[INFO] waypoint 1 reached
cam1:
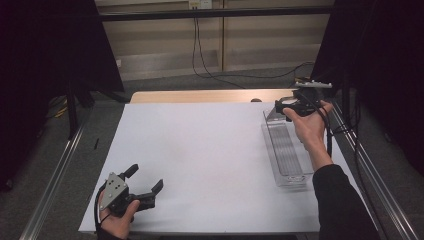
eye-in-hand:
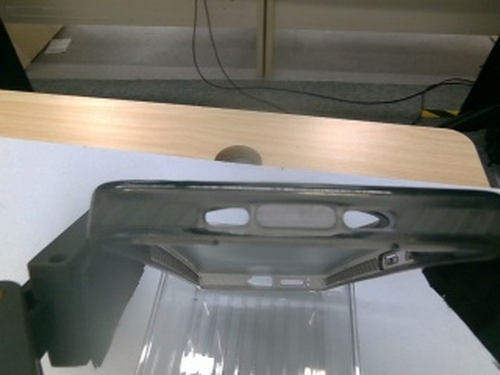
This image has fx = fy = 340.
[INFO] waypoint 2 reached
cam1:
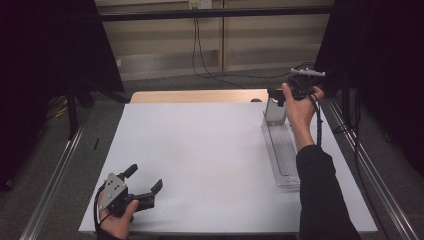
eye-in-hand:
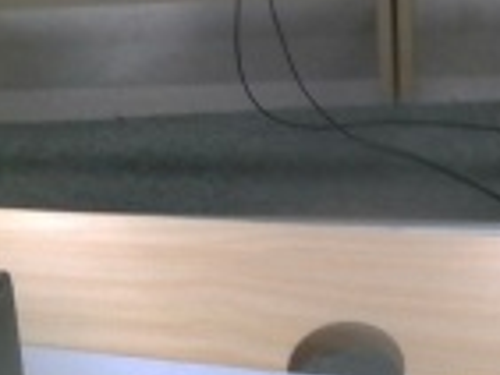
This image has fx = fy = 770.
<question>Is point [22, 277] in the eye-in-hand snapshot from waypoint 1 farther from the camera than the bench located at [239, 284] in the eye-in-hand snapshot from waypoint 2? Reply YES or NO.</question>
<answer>NO</answer>
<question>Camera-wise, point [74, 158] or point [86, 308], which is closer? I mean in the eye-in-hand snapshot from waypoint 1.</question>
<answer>point [86, 308]</answer>
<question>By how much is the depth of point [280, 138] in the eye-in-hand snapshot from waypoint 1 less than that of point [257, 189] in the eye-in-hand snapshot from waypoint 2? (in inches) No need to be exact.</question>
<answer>44 inches</answer>
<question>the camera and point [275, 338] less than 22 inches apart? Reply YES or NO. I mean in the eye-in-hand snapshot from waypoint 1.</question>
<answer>YES</answer>
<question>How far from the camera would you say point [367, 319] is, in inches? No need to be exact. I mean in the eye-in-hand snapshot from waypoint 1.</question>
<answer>9 inches</answer>
